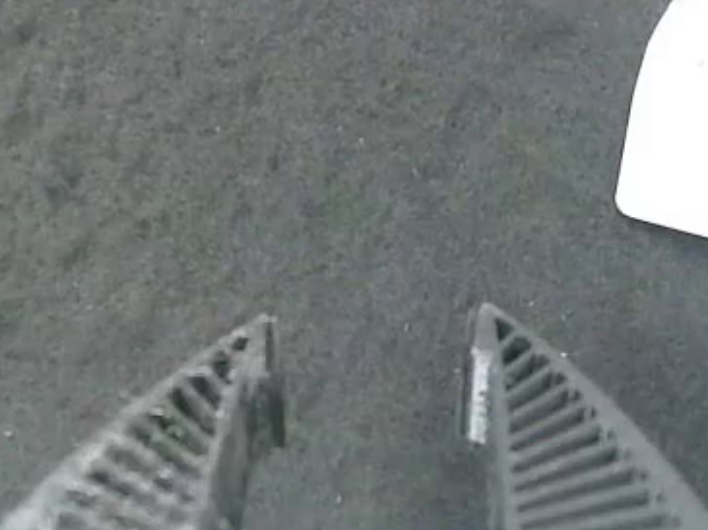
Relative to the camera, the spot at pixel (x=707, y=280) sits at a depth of 18.3cm.
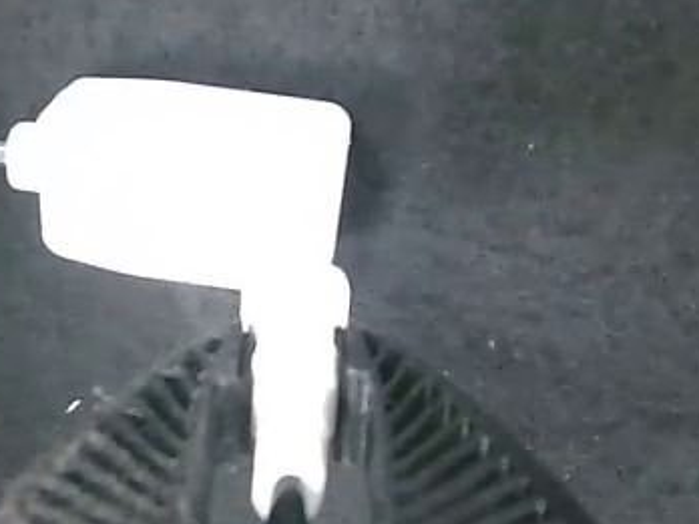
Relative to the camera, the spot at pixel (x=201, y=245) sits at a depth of 14.8cm.
